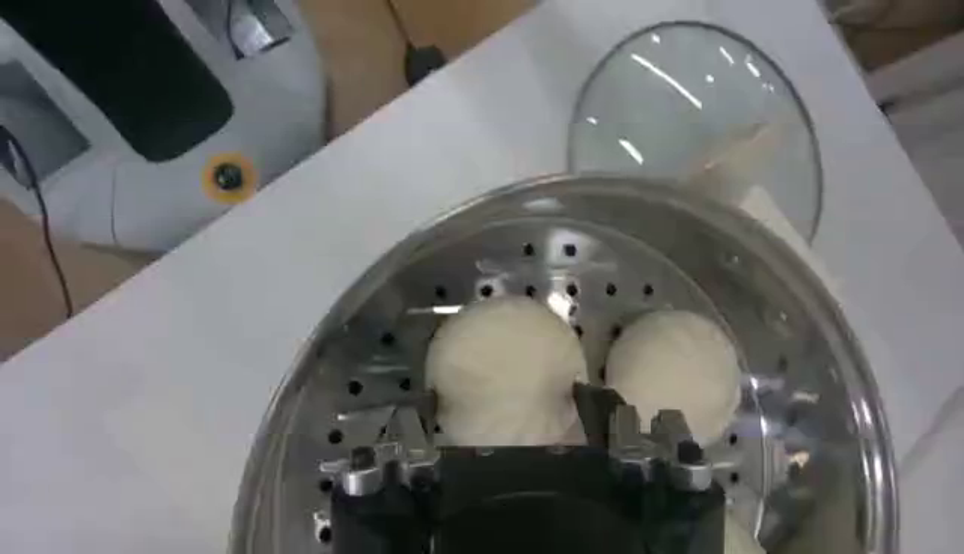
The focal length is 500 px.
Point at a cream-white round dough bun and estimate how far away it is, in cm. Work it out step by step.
Position in the image: (674, 359)
Opposite edges: (607, 357), (738, 388)
Apparent span = √((738 − 607)² + (388 − 357)²) = 135 px
Physical span ≈ 6.6 cm
Distance from the camera = focal length × physical span ÷ apparent span = 500 × 6.6 ÷ 135 = 24.4 cm
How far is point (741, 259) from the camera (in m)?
0.25
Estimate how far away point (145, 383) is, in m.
0.35
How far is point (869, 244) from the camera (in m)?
0.53
